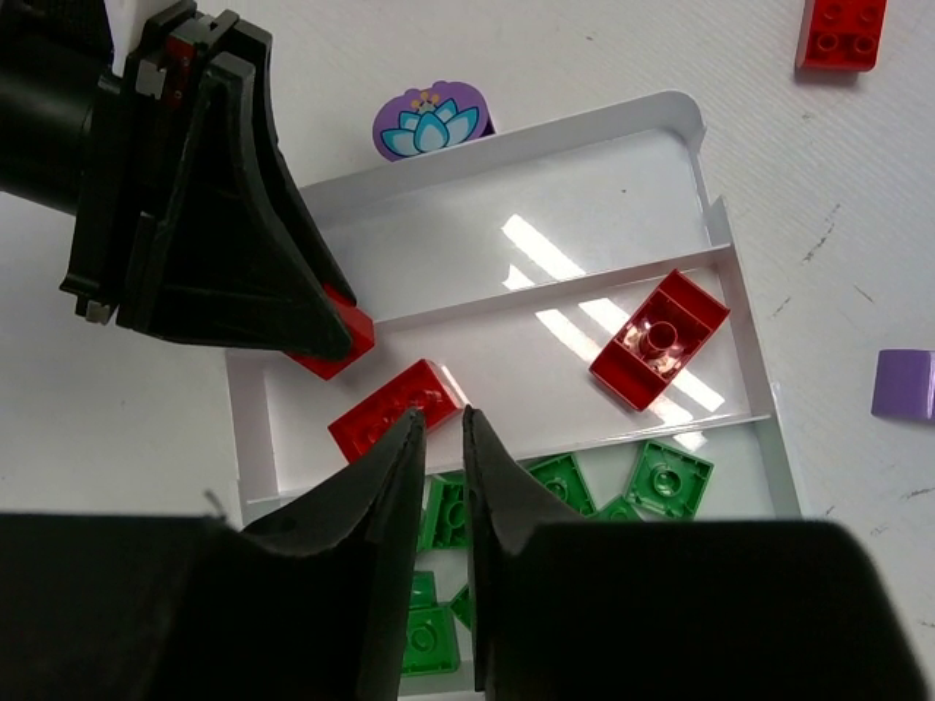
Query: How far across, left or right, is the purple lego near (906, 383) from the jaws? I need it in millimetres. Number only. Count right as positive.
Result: +209
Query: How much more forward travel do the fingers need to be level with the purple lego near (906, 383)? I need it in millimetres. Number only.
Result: 77
